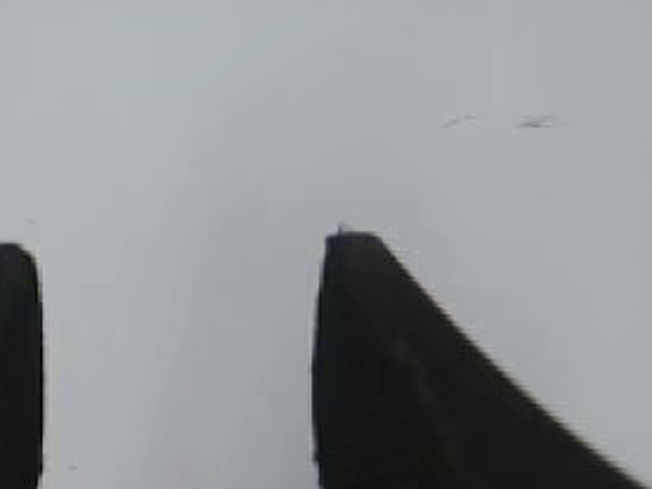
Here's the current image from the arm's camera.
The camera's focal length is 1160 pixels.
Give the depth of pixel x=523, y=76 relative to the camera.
16.6 inches

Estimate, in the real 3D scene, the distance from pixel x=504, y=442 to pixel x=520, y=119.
13.2 inches

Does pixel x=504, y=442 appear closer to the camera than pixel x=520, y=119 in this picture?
yes

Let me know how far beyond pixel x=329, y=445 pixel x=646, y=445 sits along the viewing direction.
9.9 inches

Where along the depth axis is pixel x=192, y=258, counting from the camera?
14.5 inches

